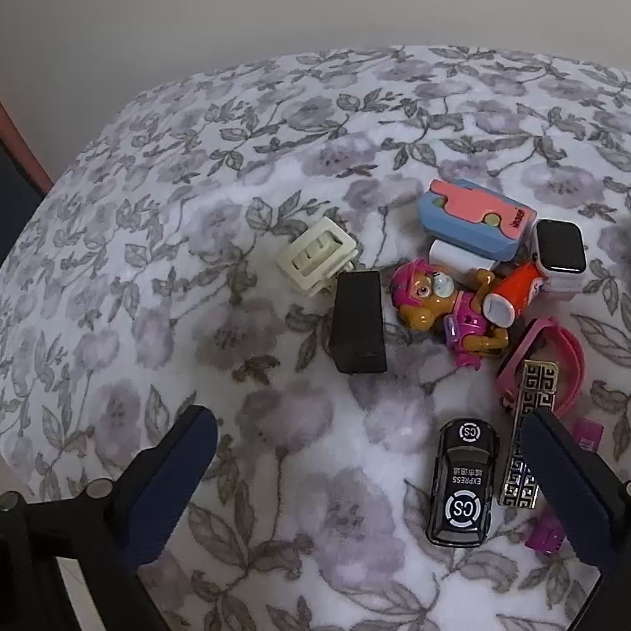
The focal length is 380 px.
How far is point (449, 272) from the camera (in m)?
0.244
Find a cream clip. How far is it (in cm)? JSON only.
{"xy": [317, 254], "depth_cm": 25.9}
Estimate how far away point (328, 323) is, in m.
0.258
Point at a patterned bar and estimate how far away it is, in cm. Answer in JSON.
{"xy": [537, 387], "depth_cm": 17.9}
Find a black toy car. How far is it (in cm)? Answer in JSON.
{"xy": [462, 484], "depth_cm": 16.8}
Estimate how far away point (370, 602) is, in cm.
16.1
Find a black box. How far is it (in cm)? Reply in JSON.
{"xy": [357, 320], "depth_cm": 21.2}
